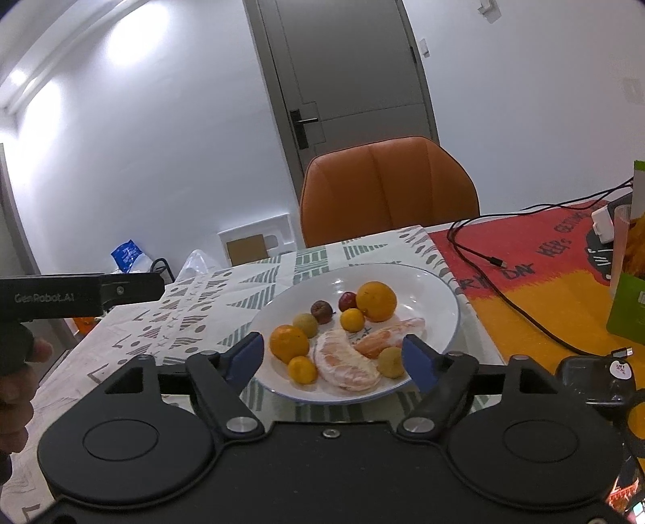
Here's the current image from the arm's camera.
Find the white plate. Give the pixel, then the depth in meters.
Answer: column 435, row 294, 0.28m
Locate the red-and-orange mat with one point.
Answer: column 536, row 258
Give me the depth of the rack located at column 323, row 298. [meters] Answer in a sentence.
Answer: I don't see any rack in this image.
